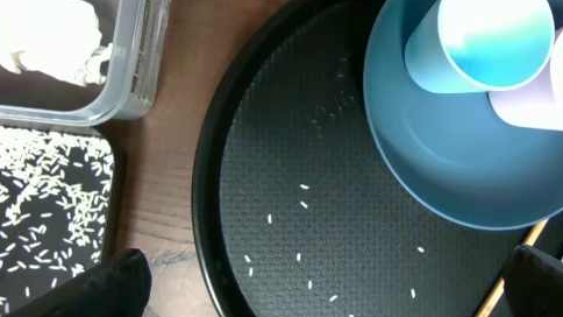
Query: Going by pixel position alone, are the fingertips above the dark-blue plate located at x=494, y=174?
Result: No.
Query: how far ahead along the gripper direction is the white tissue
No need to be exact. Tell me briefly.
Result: Close to 17 cm.
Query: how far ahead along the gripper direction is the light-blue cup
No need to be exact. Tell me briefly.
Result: Close to 20 cm.
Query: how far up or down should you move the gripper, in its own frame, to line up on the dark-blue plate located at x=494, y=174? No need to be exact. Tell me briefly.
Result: You'd move 9 cm down.
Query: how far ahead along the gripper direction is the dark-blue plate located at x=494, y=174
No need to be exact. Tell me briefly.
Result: Close to 19 cm.
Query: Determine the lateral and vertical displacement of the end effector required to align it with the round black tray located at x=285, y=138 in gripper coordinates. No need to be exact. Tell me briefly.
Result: Shift 3 cm left and 6 cm down.
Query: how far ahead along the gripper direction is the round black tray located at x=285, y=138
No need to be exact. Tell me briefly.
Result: Close to 18 cm.
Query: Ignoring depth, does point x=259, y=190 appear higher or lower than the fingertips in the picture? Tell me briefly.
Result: In the picture, point x=259, y=190 appears higher than the fingertips.
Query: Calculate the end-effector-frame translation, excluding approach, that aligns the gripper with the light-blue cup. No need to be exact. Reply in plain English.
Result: 11 cm right and 1 cm up to line up with the light-blue cup.
